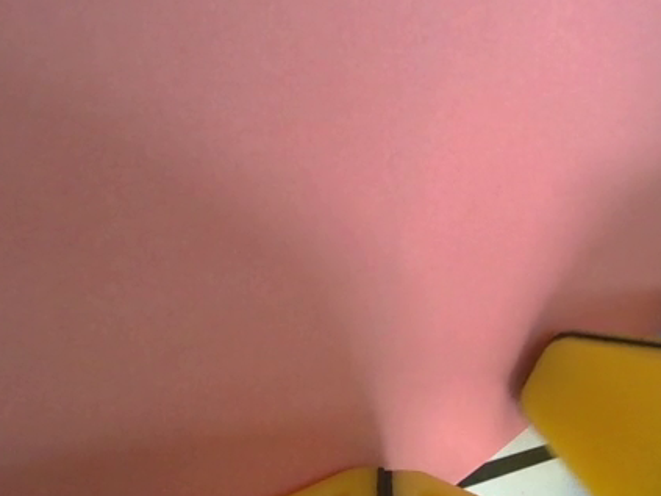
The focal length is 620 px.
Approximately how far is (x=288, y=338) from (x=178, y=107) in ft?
0.101

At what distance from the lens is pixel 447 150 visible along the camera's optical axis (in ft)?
0.285

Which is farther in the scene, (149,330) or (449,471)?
(449,471)

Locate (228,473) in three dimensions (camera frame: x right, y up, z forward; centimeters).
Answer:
(-1.3, -2.8, 7.7)

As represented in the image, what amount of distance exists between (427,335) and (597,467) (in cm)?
3.4

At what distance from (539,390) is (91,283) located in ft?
0.246

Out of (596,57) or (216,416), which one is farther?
(596,57)

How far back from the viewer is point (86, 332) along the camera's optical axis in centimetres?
6.4

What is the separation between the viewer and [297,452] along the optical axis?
8.3 centimetres

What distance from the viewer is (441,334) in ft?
0.308

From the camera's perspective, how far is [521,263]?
101mm

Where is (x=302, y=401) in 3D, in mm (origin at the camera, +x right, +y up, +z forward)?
(-4, -20, 81)

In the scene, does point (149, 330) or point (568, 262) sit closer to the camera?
point (149, 330)

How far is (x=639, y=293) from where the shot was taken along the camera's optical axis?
0.412ft

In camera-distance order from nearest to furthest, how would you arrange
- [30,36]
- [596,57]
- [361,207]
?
1. [30,36]
2. [361,207]
3. [596,57]

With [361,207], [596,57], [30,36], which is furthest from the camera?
[596,57]

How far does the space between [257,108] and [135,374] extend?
3.2 centimetres

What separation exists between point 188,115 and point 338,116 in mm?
19

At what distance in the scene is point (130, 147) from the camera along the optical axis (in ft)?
0.206

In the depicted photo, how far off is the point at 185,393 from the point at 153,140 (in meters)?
0.028

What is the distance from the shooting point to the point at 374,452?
0.091 m

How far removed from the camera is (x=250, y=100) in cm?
6.9

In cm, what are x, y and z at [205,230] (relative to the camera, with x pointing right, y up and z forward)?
(-1.4, 0.2, 6.9)
